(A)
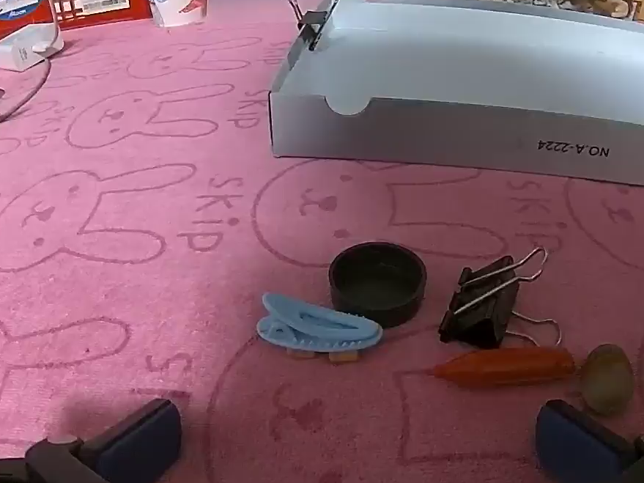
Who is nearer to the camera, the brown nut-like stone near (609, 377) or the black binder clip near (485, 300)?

The brown nut-like stone

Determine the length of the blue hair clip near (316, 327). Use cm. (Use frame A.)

3.7 cm

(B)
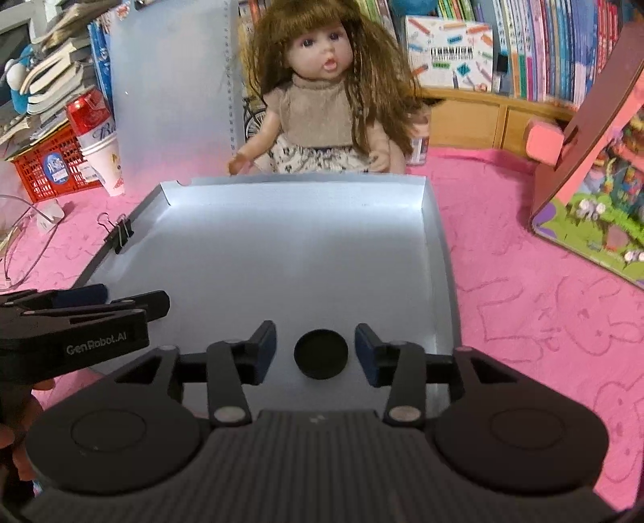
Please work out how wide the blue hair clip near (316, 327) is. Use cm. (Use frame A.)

1.6 cm

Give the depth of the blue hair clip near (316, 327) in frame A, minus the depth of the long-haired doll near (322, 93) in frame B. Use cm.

-11.0 cm

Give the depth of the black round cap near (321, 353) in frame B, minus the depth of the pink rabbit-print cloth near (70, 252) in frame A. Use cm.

-3.4 cm

